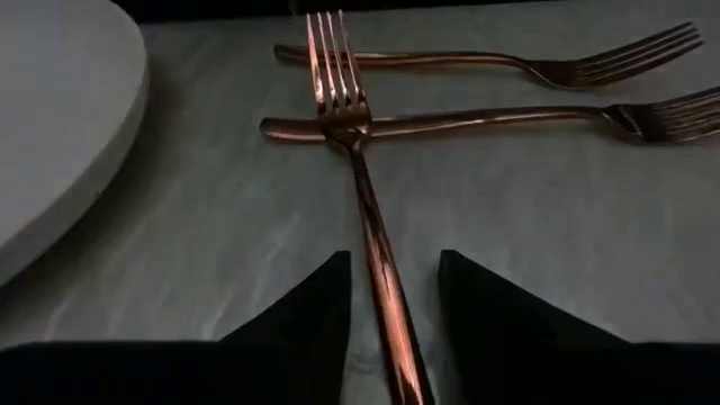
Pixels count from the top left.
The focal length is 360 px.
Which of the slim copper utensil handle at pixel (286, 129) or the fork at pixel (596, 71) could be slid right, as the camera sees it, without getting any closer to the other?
The fork
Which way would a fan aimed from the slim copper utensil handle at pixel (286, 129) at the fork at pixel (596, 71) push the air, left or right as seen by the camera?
Right
